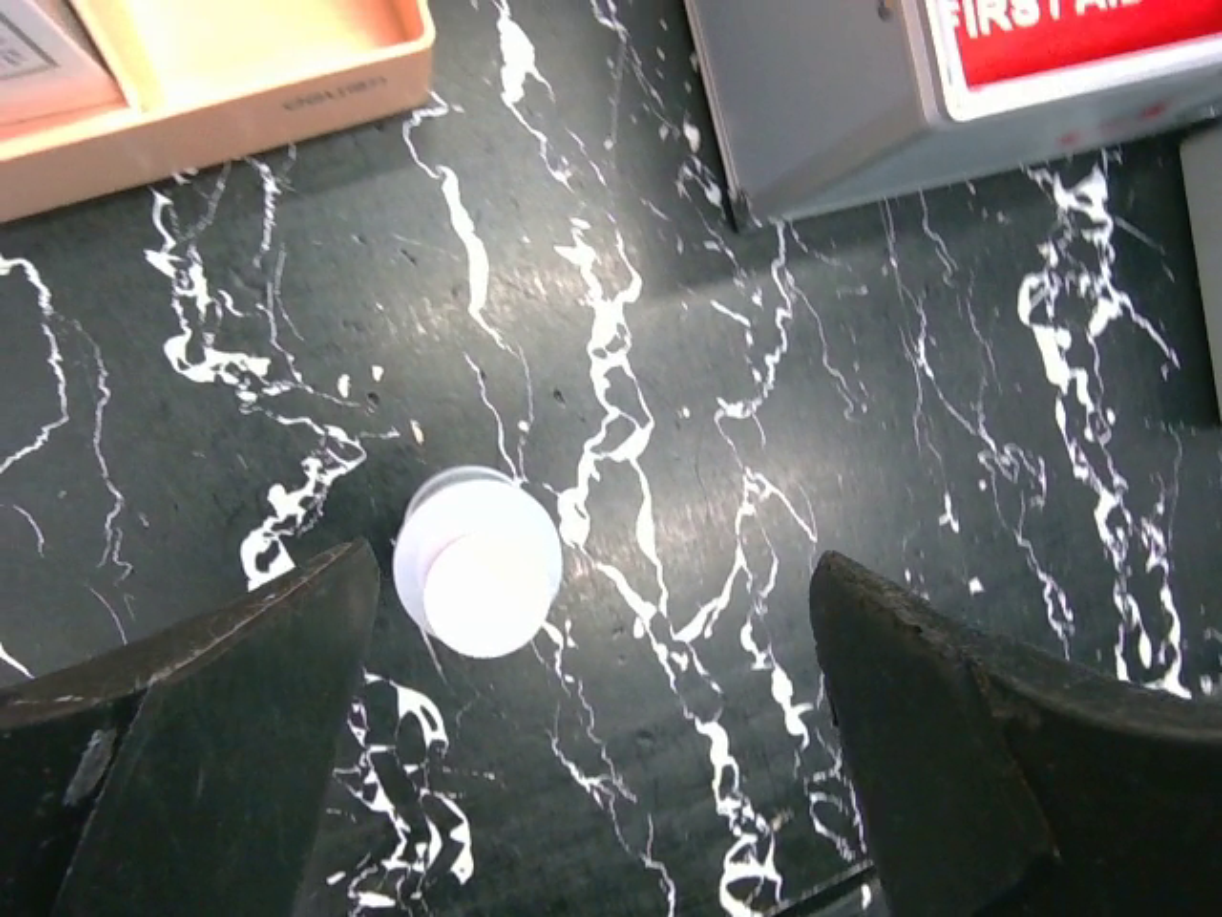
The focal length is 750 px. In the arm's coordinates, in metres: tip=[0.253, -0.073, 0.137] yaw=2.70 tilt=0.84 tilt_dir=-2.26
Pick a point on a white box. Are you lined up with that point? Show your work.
White box: at (52, 75)
Going straight down, the gripper lands at: (541, 524)
Offset right in the picture: about -0.119 m
Offset up in the picture: about 0.113 m
Picture right, in the arm's axes = (cos(yaw), sin(yaw)) = (cos(2.70), sin(2.70)) = (-0.904, 0.427)
Picture up, in the arm's axes = (-sin(yaw), cos(yaw)) = (-0.427, -0.904)
Move = offset right * picture right + offset up * picture up = -0.119 * (-0.904, 0.427) + 0.113 * (-0.427, -0.904) = (0.059, -0.153) m
Target = tip + move = (0.253, -0.073) + (0.059, -0.153) = (0.312, -0.226) m
Length of the move = sqrt(0.059^2 + (-0.153)^2) = 0.164 m
Lined up (within 0.02 m)? 0.164 >= 0.02, so no
